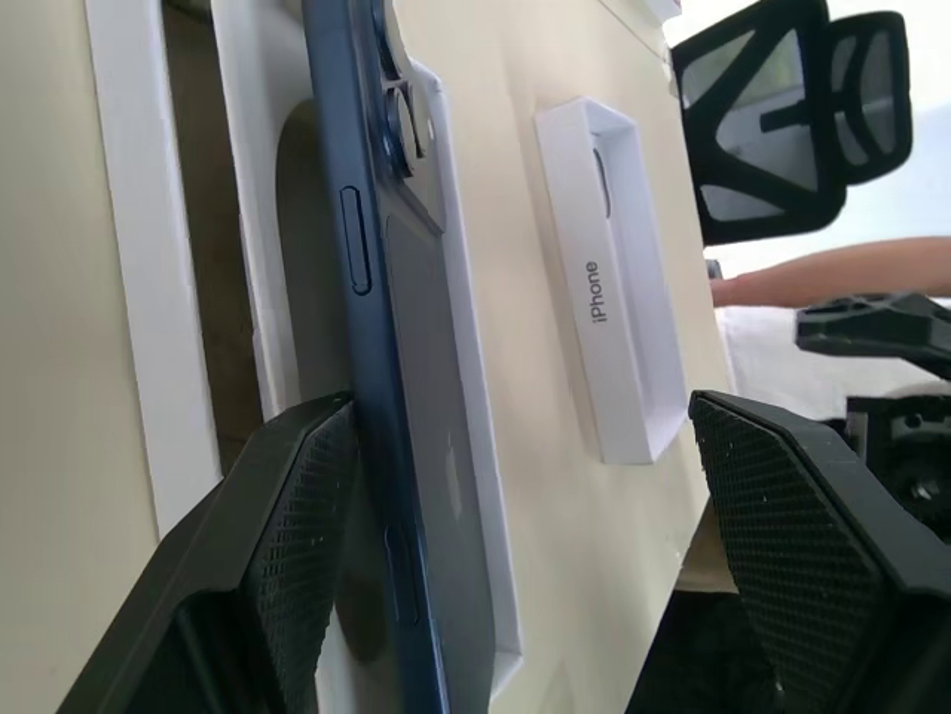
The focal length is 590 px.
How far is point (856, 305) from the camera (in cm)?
20.3
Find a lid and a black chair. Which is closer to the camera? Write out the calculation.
Lid: at (615, 298), depth ~ 29.1 cm
Black chair: at (786, 121), depth ~ 116.7 cm
Compare the depths: 29.1 < 116.7
Closer: lid
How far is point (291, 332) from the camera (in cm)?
10.5
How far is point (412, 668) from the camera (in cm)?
9.9
